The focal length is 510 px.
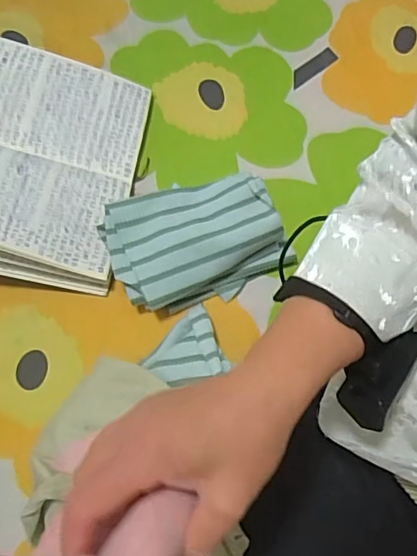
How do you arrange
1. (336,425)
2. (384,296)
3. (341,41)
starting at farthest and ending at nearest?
(341,41) > (336,425) > (384,296)

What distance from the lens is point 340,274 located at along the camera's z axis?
0.972 feet

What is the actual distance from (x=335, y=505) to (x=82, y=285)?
1.141ft

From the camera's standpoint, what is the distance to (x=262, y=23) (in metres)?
0.729

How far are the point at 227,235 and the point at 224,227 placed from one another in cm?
1.1

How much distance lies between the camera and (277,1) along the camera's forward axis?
2.408 feet

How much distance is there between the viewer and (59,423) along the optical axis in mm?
495

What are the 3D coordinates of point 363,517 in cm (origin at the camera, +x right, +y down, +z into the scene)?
(11.5, 17.8, 38.3)

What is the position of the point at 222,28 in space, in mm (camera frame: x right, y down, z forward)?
(21, -361, 730)

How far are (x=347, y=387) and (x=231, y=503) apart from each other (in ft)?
0.371

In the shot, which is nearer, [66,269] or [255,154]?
[66,269]

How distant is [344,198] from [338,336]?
1.230 feet

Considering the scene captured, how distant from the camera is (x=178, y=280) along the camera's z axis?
54.6 centimetres

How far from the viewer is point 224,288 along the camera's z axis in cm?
57.8

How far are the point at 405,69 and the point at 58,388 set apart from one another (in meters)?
0.596

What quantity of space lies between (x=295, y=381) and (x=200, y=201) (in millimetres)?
331

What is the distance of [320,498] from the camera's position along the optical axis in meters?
0.394

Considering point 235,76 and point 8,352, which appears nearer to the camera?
point 8,352

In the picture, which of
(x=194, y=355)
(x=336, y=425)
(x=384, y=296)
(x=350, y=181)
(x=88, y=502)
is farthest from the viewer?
(x=350, y=181)

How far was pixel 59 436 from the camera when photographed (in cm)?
49.1

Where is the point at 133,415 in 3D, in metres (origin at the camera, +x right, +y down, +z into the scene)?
(-0.039, 0.072, 0.275)

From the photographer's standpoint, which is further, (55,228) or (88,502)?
(55,228)

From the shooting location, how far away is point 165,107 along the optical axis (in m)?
0.675
